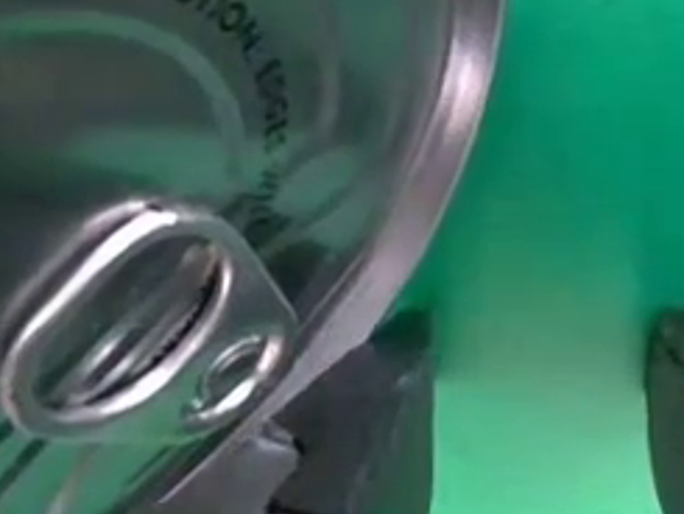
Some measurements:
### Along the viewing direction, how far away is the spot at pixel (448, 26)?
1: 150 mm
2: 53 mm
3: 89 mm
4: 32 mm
3

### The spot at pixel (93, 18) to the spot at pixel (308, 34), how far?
19 mm

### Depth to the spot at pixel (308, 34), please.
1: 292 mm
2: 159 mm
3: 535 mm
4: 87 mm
4

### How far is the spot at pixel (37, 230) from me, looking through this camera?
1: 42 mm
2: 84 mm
2

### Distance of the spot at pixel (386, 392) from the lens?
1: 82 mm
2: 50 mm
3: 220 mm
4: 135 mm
1

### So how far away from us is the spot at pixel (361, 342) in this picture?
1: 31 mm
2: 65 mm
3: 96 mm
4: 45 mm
3

